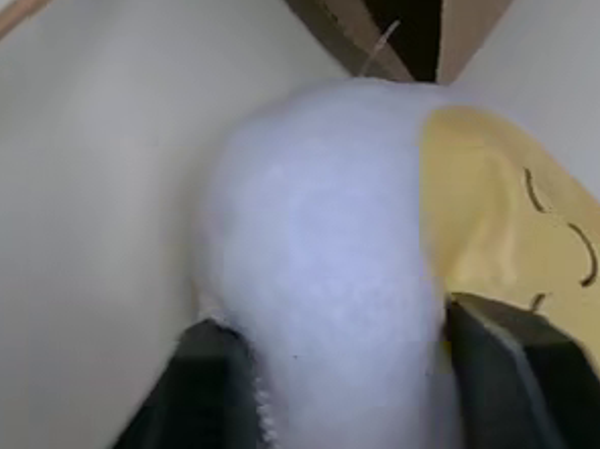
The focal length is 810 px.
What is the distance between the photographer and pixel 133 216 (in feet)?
0.383

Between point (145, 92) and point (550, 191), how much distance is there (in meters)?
0.062

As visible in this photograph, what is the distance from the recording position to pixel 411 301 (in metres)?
0.090

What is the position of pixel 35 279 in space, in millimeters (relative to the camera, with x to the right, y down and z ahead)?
(-35, 7, 107)

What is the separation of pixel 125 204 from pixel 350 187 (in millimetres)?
38

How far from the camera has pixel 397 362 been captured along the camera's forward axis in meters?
0.088

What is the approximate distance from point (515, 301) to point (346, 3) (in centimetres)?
6.4

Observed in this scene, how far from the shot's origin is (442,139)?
10.7cm

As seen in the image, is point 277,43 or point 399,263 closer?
point 399,263

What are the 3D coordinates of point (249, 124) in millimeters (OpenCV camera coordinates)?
(-7, -13, 106)

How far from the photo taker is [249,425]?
0.083m

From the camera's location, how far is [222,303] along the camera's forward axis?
0.309 ft

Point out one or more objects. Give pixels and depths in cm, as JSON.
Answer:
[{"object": "white egg-like plush toy", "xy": [391, 307], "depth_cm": 8.9}]

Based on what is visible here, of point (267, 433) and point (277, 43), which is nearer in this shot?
point (267, 433)

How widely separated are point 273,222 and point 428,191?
2.1 centimetres

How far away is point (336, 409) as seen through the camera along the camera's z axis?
0.287 feet

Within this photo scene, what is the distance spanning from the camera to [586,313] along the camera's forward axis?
0.110 metres

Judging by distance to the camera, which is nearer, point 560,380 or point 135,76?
point 560,380
